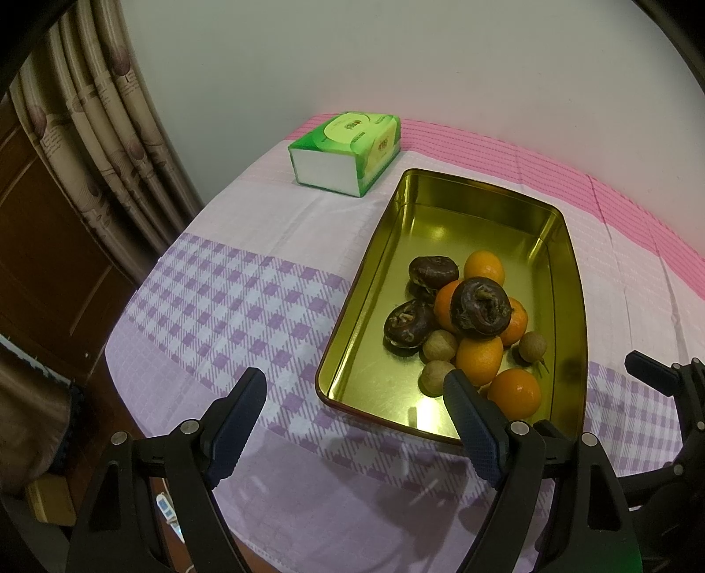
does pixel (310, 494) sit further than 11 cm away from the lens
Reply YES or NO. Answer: YES
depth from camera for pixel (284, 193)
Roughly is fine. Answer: 33 cm
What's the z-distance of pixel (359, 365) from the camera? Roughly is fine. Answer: 20 cm
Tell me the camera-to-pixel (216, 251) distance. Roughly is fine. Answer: 28 cm
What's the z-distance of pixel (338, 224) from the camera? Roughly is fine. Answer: 28 cm
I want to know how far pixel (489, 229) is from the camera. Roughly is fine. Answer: 26 cm
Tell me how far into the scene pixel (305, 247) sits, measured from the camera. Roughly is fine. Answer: 27 cm
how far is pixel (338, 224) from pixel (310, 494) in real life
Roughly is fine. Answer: 25 cm
